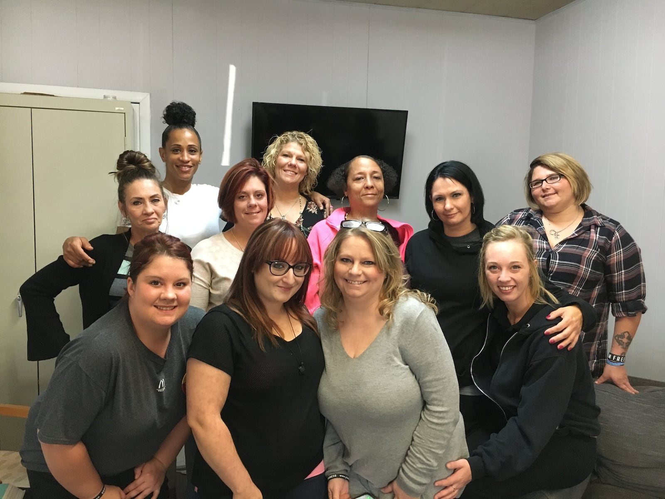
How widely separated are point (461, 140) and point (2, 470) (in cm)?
399

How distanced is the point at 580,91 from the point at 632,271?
2.29 m

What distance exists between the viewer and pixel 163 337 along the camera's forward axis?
62.5 inches

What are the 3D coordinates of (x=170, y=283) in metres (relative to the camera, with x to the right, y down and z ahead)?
(-0.50, 0.10, 1.53)

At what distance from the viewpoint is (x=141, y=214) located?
6.74 ft

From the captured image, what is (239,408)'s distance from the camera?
155cm

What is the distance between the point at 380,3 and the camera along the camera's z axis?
416 centimetres

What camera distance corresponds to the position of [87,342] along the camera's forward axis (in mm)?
1469

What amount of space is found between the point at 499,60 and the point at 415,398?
3.83m

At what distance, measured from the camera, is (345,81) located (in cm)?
421

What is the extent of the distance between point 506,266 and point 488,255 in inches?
3.1

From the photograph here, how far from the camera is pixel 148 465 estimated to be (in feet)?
5.47

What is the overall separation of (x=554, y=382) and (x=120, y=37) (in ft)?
12.1

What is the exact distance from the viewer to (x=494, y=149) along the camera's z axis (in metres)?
4.59

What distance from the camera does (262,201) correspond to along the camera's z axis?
2.12 meters

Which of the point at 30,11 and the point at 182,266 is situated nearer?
the point at 182,266

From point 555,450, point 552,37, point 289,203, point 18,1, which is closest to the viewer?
point 555,450

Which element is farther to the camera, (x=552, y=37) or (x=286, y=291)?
(x=552, y=37)

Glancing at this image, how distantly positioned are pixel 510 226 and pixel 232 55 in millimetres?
2870

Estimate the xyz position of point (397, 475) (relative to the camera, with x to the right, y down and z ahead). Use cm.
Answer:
(22, 77, 169)

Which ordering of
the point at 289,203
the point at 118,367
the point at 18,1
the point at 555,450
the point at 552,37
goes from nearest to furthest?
the point at 118,367 < the point at 555,450 < the point at 289,203 < the point at 18,1 < the point at 552,37

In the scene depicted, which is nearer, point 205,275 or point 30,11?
point 205,275

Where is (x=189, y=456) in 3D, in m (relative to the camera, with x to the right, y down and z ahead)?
(-0.58, 0.84, 2.04)
